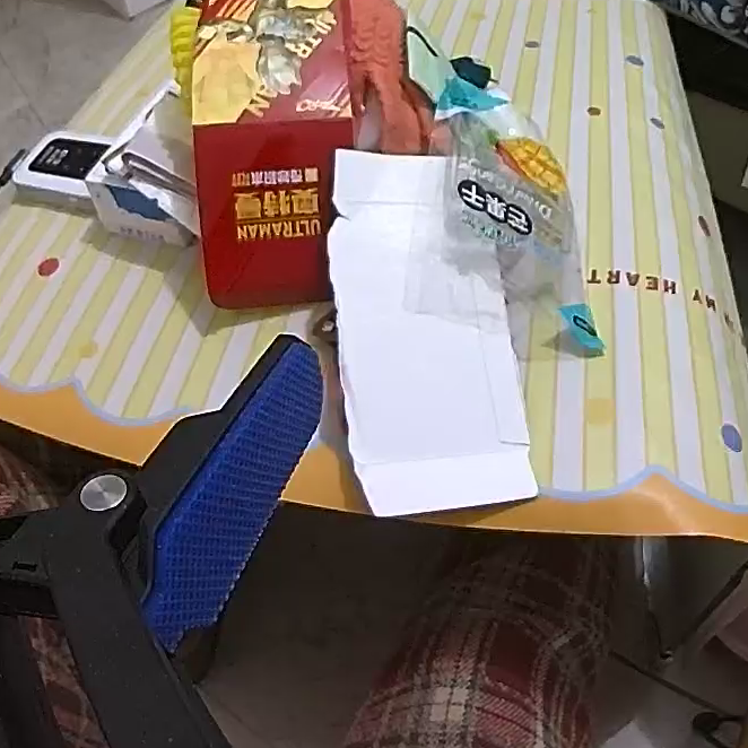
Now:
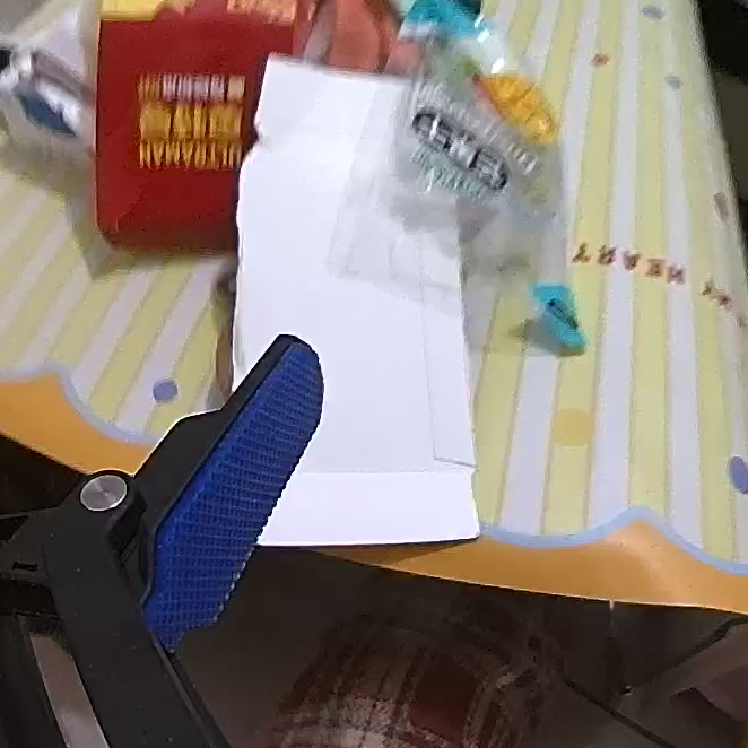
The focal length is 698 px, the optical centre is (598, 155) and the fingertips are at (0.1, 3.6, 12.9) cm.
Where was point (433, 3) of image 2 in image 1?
[456, 89]
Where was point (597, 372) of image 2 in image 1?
[614, 368]
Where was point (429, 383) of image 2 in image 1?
[489, 386]
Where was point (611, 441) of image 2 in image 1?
[629, 419]
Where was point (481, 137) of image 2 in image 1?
[509, 195]
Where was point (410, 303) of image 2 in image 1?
[469, 328]
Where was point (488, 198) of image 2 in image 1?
[519, 243]
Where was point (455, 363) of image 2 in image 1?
[507, 370]
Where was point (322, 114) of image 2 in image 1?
[384, 190]
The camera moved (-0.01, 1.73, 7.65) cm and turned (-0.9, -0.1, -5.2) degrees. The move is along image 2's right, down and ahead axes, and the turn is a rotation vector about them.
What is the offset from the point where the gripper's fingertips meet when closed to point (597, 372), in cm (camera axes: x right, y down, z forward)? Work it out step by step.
Same point in image 1: (614, 368)
Lens distortion: too large to triangulate
Depth by eye ≈ 24.1 cm
Right of the camera ≈ 0.0 cm
Down from the camera ≈ 7.8 cm
Offset = (right, down, depth) - fingertips = (0.0, 7.8, 24.1) - (0.1, 3.6, 12.9) = (-0.1, 4.2, 11.2) cm
Between the fingers? no
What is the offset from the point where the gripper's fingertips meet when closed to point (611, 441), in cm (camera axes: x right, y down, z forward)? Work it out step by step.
Same point in image 1: (629, 419)
Lens distortion: significant, but it mostly cancels in the depth
With the camera's turn undone = (629, 419) rotated by (0.9, 0.1, 5.2) degrees = (607, 408)
Parallax in y = 408 - 441 = -33 px
Pixels from centre = 408 - 155 = 253 px
Depth = (focal length · move down - pixels from centre · move ahead) / parallax = (698 · 1.73 - 253 · 7.65) / (-33) = (1207.54 - 1935.45) / (-33) = -727.91 / (-33) = 22.1 cm
Right of the camera ≈ 0.5 cm
Down from the camera ≈ 9.6 cm
Offset = (right, down, depth) - fingertips = (0.5, 9.6, 22.1) - (0.1, 3.6, 12.9) = (0.4, 6.0, 9.2) cm
Between the fingers? no
